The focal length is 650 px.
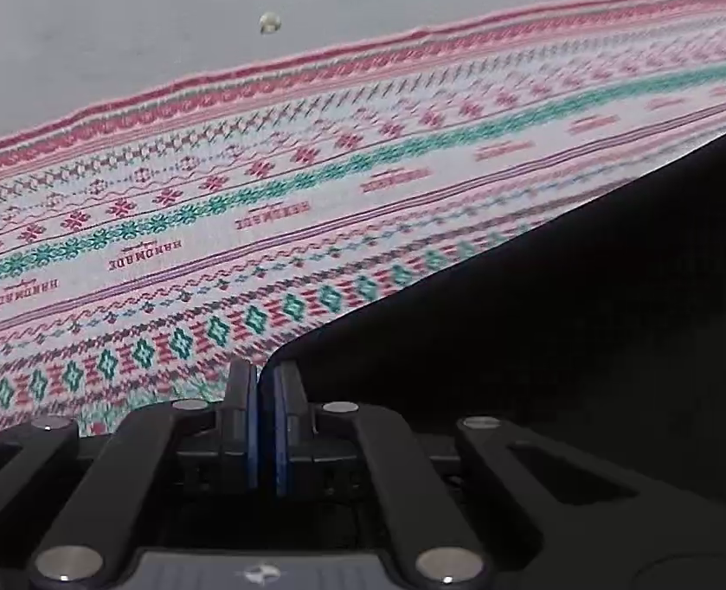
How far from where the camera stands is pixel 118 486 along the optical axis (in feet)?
0.261

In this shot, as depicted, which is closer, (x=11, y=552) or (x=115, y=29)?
(x=11, y=552)

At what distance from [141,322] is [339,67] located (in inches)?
10.13

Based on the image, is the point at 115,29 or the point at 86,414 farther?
the point at 115,29

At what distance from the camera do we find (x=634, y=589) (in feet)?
0.204

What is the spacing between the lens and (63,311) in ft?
0.979

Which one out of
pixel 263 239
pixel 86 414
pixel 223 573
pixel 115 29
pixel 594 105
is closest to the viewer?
pixel 223 573

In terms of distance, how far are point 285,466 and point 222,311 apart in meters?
0.202

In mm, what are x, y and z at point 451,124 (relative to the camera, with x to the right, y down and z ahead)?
(57, -106, 396)

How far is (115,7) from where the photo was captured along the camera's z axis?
591mm

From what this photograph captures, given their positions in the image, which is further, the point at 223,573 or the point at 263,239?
the point at 263,239

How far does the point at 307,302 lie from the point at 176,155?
6.25 inches

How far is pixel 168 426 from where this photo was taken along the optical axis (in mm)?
101

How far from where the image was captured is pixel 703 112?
39.7 cm

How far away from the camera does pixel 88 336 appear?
11.32 inches

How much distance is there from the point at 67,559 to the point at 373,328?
13.3 cm

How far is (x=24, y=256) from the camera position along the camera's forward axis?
32.8 cm

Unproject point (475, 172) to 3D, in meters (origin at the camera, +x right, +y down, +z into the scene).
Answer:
(0.065, -0.068, 0.360)

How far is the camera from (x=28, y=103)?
457mm

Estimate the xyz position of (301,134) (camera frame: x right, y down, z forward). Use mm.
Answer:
(-38, -100, 396)

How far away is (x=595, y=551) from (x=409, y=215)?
27.7 cm

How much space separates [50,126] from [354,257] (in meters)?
0.269

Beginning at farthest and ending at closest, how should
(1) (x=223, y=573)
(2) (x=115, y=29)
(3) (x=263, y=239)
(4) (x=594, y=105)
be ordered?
(2) (x=115, y=29)
(4) (x=594, y=105)
(3) (x=263, y=239)
(1) (x=223, y=573)
